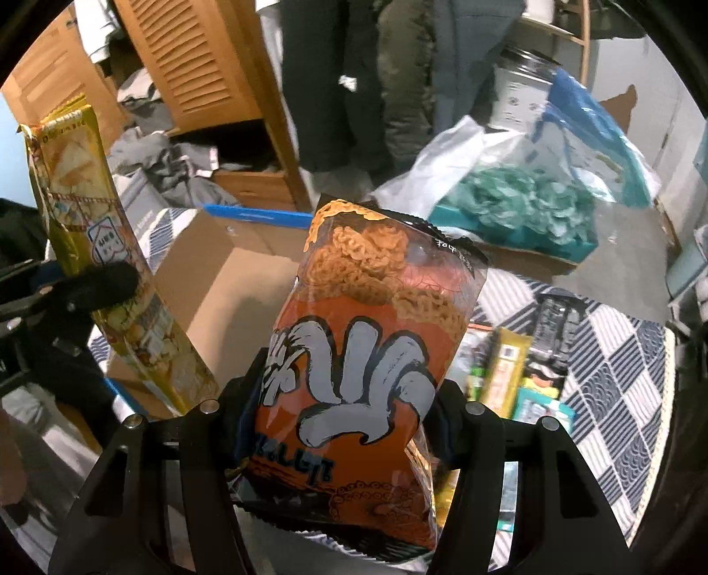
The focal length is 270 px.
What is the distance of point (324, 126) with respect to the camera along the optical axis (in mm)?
477

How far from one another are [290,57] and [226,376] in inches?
22.32

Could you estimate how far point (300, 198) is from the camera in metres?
0.868

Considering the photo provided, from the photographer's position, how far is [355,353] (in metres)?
0.082

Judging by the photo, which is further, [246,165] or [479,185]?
[246,165]

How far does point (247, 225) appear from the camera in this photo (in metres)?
0.377

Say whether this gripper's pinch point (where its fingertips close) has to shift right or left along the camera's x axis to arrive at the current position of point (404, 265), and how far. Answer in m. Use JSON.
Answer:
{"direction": "right", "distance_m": 0.020}

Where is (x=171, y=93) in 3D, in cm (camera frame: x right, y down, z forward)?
(-53.3, -60.1, 56.3)

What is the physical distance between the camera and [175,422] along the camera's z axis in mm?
71

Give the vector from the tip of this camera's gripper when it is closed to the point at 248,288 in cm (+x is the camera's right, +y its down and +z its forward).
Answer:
(-15.0, -3.4, 28.3)

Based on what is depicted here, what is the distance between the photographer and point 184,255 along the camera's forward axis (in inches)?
14.32

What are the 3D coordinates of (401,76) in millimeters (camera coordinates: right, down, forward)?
(90, -323, 323)

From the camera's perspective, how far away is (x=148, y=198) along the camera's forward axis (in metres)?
0.532

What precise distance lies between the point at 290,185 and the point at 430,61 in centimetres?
58.9

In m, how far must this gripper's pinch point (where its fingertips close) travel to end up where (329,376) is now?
0.051

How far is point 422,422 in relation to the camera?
0.260 ft

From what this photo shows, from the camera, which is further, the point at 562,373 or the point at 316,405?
the point at 562,373

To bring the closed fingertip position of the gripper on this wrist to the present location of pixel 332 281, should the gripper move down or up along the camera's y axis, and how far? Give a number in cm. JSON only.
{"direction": "up", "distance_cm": 3.8}

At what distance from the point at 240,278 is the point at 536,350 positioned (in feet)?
1.457

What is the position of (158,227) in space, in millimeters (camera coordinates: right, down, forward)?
(-443, -142, 539)

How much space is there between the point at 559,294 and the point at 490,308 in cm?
11.1

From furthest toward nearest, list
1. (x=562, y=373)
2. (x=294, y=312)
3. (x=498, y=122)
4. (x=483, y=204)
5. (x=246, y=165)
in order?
(x=246, y=165)
(x=498, y=122)
(x=483, y=204)
(x=562, y=373)
(x=294, y=312)

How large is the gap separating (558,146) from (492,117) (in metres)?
0.269

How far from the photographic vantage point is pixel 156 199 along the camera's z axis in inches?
21.85

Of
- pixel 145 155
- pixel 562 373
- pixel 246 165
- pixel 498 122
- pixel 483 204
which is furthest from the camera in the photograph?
pixel 246 165

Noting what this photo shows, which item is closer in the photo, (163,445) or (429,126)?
(163,445)
